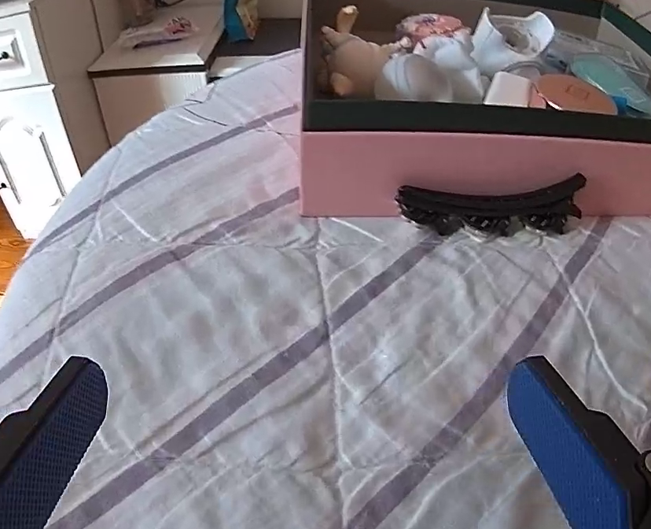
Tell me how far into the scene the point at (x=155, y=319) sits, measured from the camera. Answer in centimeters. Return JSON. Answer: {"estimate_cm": 17.6}
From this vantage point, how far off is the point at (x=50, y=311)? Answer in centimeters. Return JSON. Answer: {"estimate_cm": 17.6}
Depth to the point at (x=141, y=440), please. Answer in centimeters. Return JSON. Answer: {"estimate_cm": 14.4}
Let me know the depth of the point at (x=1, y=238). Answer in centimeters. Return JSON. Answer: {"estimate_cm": 119.4}
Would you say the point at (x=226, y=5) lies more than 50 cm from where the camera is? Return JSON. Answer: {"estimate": true}
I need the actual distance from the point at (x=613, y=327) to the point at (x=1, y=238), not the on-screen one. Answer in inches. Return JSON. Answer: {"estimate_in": 58.2}
